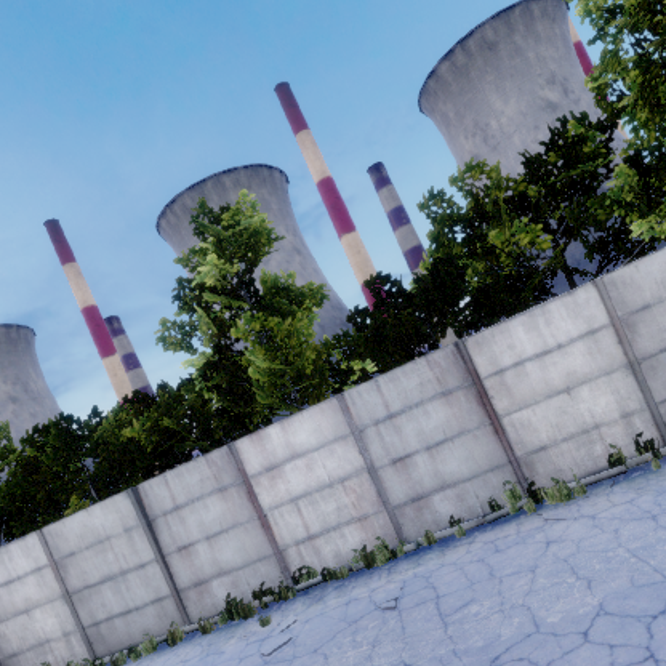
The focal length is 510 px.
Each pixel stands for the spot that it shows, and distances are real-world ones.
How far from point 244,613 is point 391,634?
468 centimetres

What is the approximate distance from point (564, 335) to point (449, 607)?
5979mm

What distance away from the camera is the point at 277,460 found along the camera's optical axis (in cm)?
1180

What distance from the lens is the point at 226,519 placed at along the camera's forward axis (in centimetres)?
1194

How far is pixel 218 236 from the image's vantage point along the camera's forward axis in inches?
575

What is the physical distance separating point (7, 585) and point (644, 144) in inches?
782

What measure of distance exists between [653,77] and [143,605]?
57.4ft

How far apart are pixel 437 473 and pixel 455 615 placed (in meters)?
4.10

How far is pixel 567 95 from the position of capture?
77562 mm

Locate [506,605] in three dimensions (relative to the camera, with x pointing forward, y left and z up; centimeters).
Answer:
(679, -244, -385)

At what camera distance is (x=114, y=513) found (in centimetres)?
1237

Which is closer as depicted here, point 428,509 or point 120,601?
point 428,509

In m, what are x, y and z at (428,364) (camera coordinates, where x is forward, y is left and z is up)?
(11.23, -2.08, -0.75)

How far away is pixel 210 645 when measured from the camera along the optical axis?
10006 millimetres

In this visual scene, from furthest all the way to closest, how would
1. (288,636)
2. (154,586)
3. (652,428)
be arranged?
(154,586)
(652,428)
(288,636)

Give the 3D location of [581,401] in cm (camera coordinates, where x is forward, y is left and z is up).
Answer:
(1053, -514, -146)

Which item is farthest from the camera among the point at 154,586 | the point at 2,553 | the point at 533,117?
the point at 533,117

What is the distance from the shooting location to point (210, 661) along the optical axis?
9170mm

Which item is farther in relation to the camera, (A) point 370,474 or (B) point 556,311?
(A) point 370,474

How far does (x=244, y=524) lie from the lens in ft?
38.9

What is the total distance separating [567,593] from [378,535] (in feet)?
17.3

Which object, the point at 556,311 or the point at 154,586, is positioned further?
the point at 154,586

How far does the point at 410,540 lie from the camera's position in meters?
11.0
